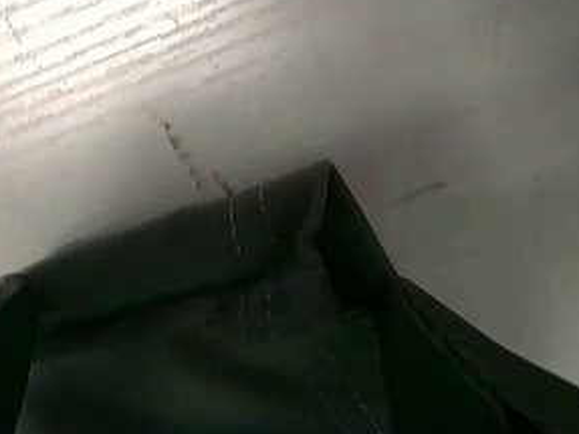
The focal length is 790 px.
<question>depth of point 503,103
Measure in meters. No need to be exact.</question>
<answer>0.15 meters</answer>
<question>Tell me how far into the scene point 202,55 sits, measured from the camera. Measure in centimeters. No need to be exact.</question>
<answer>14 centimeters</answer>
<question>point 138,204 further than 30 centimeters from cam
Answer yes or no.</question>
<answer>no</answer>
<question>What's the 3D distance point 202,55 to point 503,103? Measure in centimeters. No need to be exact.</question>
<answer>6 centimeters</answer>
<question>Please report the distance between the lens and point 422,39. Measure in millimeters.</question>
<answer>143 millimeters</answer>
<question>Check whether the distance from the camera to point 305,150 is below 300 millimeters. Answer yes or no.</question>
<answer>yes</answer>
